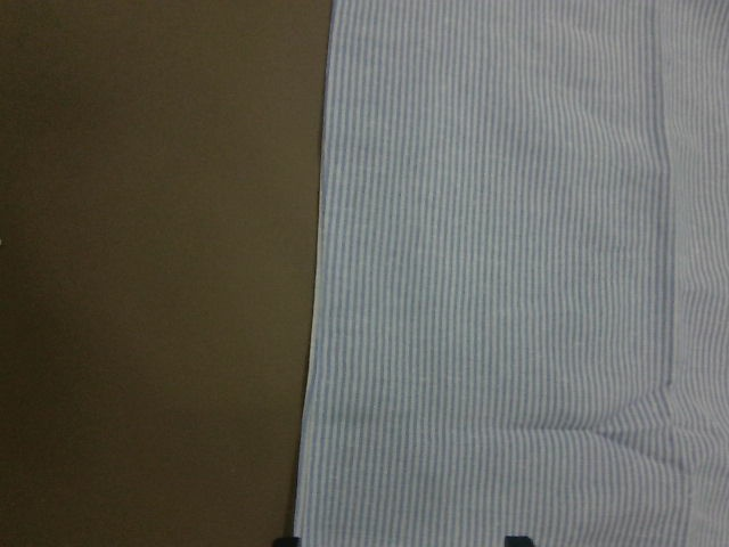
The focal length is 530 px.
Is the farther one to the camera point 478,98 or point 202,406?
point 478,98

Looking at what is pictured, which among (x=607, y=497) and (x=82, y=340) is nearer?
(x=82, y=340)

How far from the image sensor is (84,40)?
173 millimetres

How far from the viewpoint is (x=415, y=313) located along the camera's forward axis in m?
0.182

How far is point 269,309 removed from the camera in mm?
173

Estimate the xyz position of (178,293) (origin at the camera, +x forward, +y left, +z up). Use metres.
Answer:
(0.168, 0.059, -0.005)

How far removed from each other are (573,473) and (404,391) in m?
0.067

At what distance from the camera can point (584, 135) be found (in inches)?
7.94

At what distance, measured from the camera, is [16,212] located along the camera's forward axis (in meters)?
0.163

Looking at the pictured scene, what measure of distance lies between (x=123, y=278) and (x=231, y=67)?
0.261 feet

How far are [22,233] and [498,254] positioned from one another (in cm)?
15.6

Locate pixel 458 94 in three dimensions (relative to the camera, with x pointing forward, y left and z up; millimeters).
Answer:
(195, -34, 67)

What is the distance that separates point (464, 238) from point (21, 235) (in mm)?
143

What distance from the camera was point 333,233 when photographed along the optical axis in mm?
180

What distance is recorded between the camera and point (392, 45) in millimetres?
193

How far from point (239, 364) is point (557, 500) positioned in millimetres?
117

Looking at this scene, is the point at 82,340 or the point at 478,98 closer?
the point at 82,340

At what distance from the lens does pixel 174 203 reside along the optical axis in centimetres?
17.2

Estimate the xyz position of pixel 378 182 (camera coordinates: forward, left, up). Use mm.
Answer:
(185, -5, 33)

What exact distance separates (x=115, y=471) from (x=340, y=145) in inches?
4.95

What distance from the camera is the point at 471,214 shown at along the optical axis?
19.1 cm
